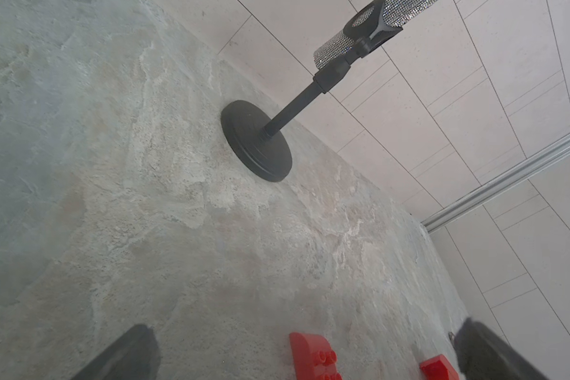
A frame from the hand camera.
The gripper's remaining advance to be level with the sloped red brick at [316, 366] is 87 millimetres.
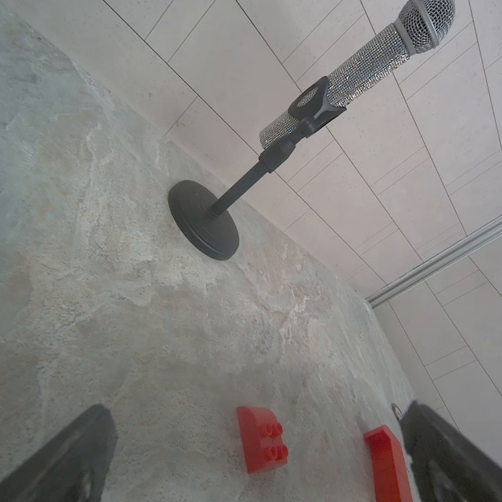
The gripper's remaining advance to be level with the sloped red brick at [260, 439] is 89 millimetres.
